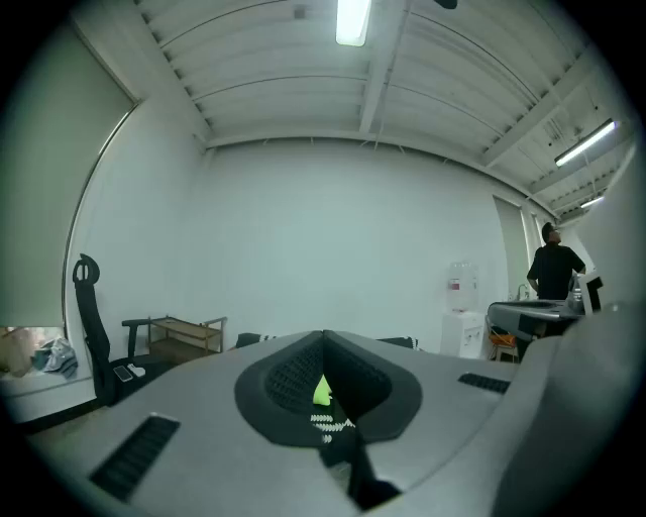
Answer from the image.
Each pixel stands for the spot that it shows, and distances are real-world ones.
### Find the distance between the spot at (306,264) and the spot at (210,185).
~1.47 metres

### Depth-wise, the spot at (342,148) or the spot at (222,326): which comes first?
the spot at (222,326)

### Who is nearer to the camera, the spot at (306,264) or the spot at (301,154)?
the spot at (306,264)

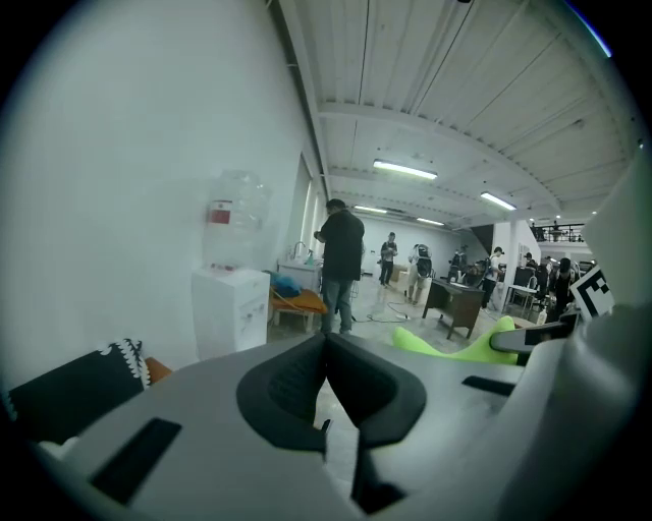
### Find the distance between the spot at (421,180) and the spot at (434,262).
~3.18 metres

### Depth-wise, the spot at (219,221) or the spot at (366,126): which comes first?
the spot at (219,221)

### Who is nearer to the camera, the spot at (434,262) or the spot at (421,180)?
the spot at (421,180)

